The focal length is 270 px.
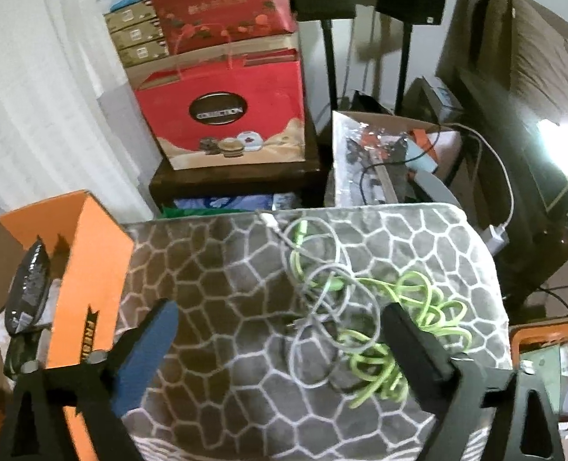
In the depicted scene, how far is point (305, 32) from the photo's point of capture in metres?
0.675

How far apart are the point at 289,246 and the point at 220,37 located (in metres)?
0.457

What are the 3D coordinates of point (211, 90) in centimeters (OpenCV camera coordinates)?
(-13.3, -25.9, 43.6)

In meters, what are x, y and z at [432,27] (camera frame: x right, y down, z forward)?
(0.497, -0.670, 0.592)

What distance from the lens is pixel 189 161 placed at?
59.6 centimetres

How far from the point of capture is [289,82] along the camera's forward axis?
1.406ft

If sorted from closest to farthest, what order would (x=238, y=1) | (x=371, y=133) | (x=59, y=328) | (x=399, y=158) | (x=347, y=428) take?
(x=59, y=328)
(x=347, y=428)
(x=238, y=1)
(x=399, y=158)
(x=371, y=133)

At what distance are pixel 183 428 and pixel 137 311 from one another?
0.124 m

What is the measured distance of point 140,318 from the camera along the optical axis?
0.744 ft

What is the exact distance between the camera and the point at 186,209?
65.0 cm

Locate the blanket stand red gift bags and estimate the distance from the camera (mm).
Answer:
[224, 120], 499 mm

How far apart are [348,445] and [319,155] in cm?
57.1

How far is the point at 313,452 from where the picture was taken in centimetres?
15.1

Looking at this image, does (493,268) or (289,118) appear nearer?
(493,268)

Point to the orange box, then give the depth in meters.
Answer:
[89,264], 0.189 meters

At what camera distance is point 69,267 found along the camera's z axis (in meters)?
0.159

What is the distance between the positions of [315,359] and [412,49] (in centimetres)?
96.3

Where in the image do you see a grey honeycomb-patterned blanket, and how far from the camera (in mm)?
(220, 277), 246 mm

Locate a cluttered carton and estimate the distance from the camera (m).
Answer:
(386, 146), 0.560 m

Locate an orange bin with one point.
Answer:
(556,337)

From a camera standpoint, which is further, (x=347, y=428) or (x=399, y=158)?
(x=399, y=158)

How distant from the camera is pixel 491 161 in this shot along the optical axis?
446mm
